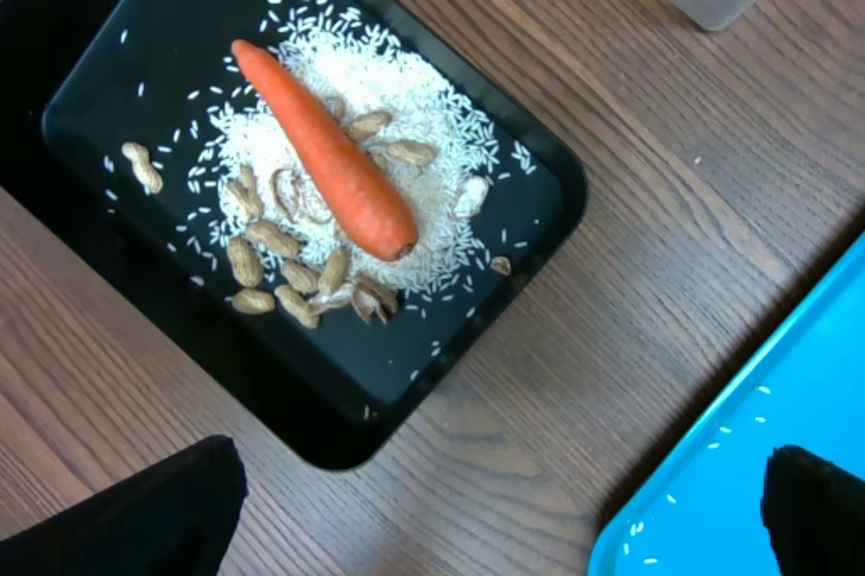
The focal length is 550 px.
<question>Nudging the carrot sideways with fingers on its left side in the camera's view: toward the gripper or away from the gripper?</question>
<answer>toward the gripper</answer>
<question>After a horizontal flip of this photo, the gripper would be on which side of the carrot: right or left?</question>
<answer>left</answer>
